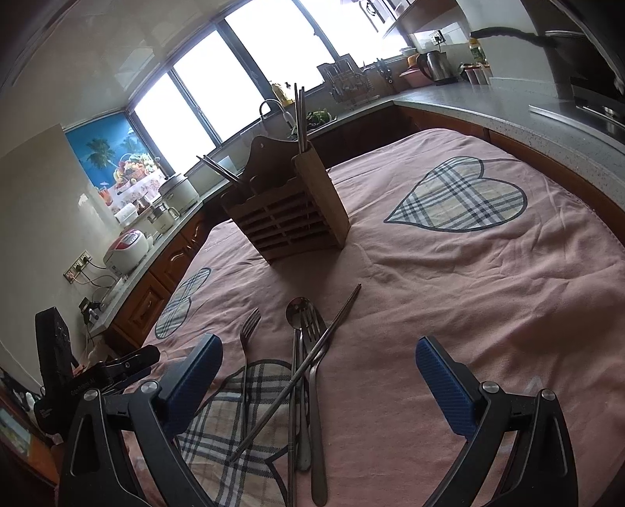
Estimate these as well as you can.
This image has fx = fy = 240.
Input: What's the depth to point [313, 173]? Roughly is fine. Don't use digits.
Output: two hundred ninety-seven millimetres
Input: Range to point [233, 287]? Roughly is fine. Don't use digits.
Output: four hundred one millimetres
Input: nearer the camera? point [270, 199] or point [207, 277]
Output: point [270, 199]
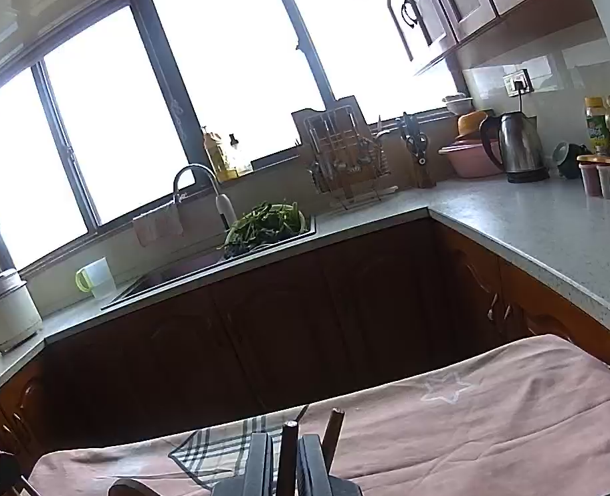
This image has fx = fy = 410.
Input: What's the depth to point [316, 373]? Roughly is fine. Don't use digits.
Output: one thousand three hundred twelve millimetres
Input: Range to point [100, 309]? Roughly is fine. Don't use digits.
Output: one thousand three hundred seventy-four millimetres
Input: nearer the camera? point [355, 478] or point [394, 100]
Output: point [355, 478]
